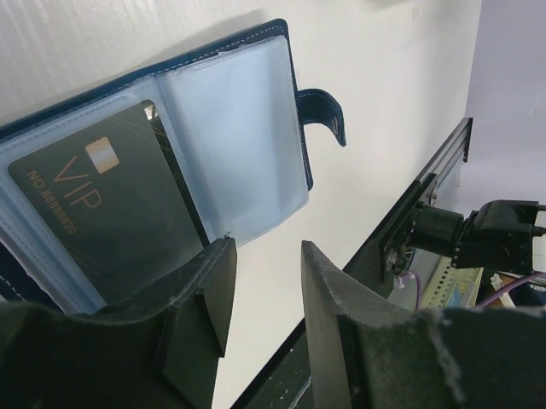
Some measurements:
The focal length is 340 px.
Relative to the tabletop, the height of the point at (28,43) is 0.0cm.
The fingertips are 4.3cm off the tabletop.
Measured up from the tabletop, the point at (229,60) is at 1.9cm.
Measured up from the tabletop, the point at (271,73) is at 2.4cm.
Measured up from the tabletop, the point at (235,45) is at 1.5cm.
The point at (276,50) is 2.5cm above the tabletop.
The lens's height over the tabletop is 13.0cm.
